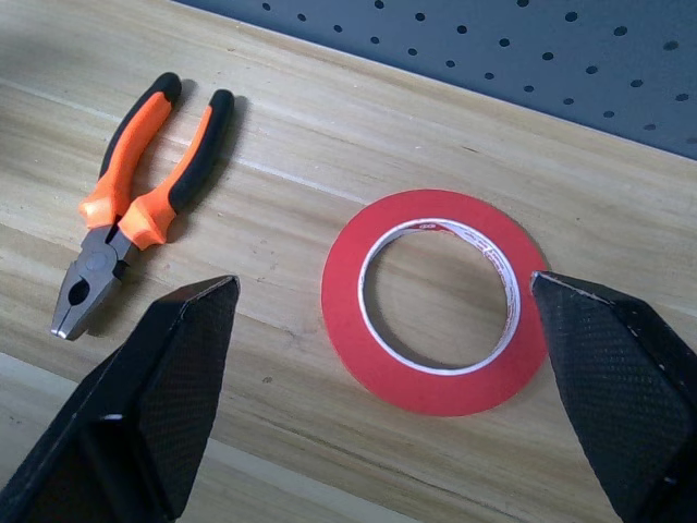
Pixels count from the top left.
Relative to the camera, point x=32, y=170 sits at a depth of 24 centimetres.
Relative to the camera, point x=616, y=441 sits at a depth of 7 centimetres.
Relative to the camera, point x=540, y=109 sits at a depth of 28 centimetres.
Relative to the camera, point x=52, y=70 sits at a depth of 27 centimetres.
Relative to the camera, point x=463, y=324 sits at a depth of 23 centimetres.
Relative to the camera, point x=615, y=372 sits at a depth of 7 centimetres.
